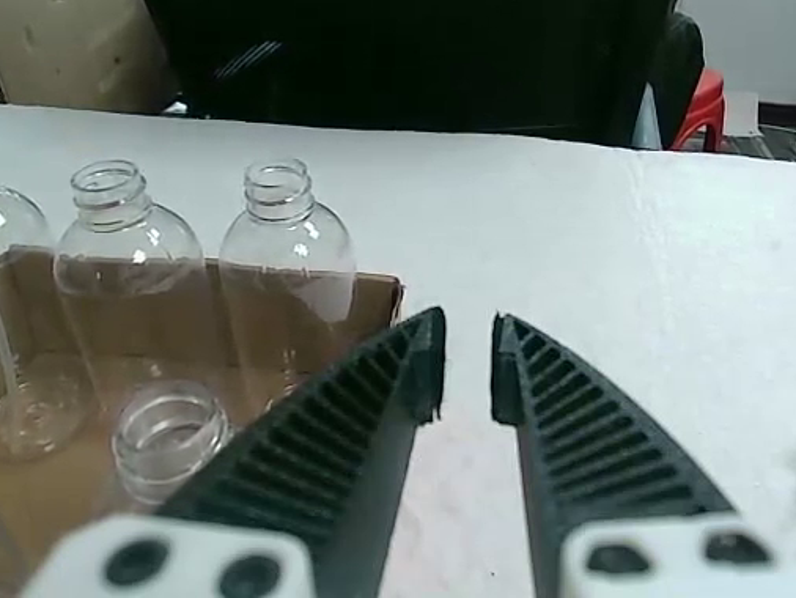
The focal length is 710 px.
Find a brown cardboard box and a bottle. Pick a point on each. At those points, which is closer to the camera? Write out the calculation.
Brown cardboard box: pixel (51, 494), depth ≈ 24.3 cm
Bottle: pixel (288, 268), depth ≈ 21.3 cm
Depths: 21.3 < 24.3
Answer: bottle
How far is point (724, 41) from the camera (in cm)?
237.9
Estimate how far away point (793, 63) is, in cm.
242.4
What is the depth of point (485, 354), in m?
0.313
